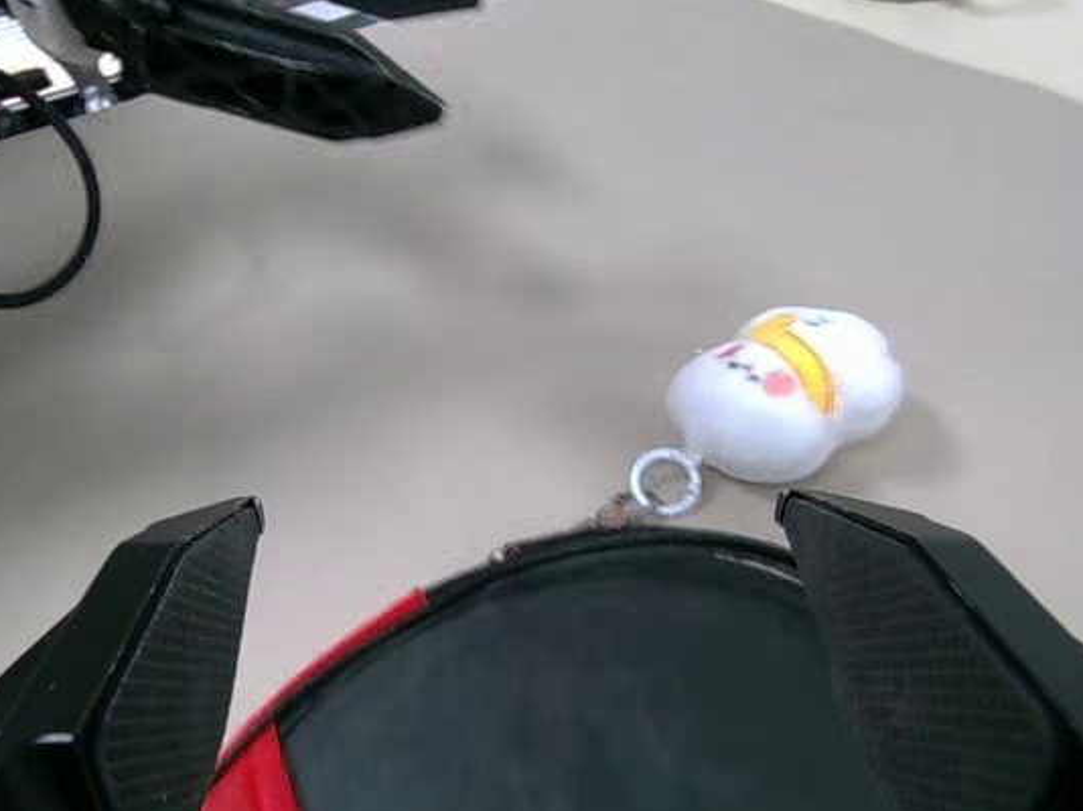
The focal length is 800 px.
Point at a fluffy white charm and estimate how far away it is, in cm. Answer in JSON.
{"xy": [804, 384], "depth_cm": 23.1}
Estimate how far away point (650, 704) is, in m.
0.207
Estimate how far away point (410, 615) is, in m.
0.228
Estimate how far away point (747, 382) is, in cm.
23.4
